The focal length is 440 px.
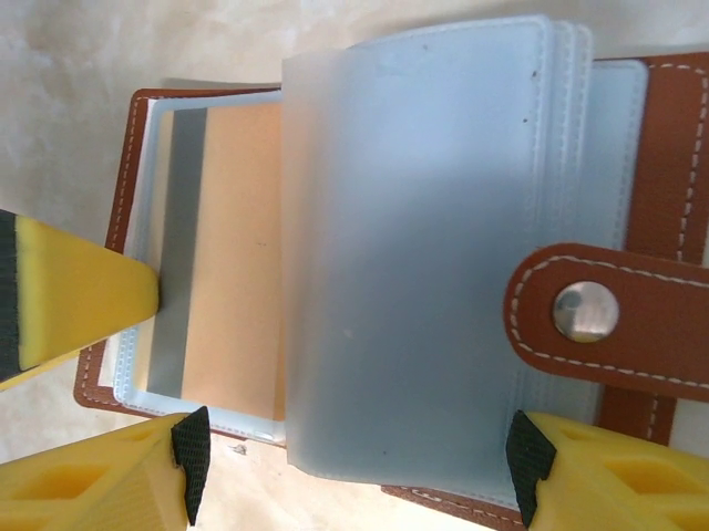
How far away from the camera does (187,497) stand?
8.5 centimetres

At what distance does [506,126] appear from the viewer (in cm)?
8.6

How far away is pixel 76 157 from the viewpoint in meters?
0.18

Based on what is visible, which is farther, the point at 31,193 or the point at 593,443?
the point at 31,193

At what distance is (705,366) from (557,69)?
5.9 centimetres

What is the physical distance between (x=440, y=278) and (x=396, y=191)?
21 mm

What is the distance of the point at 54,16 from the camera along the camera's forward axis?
18.6 centimetres

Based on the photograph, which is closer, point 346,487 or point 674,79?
point 674,79

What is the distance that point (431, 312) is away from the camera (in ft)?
0.31

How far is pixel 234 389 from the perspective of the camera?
0.12 m

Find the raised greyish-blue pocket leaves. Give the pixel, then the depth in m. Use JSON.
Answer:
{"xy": [410, 243], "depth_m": 0.094}

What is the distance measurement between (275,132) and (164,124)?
4.0cm

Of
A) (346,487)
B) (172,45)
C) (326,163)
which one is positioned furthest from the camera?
(172,45)

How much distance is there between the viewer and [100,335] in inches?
4.40

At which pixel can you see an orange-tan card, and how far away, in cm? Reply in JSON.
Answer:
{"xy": [233, 254], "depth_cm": 12.2}

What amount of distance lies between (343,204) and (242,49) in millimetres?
76

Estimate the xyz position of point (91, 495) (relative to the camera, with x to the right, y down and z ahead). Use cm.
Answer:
(-3.7, 3.1, 6.0)

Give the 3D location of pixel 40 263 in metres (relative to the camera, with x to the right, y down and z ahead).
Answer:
(-0.072, -0.001, 0.099)

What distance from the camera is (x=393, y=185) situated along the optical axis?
3.72 inches
